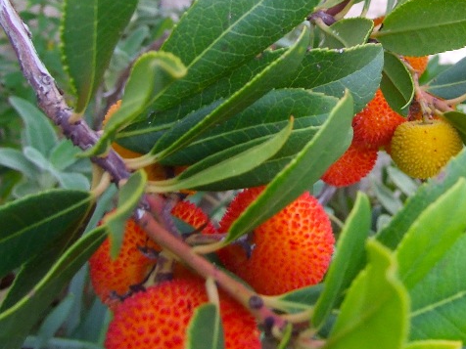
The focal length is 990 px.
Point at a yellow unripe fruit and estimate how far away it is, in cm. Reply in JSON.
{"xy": [424, 147], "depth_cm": 24.1}
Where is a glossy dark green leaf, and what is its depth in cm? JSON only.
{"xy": [96, 9], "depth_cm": 18.5}
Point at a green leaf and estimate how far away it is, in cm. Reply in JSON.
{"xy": [250, 8], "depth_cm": 20.3}
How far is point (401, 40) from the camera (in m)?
0.239
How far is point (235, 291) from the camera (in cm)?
18.6
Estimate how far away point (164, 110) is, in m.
0.208
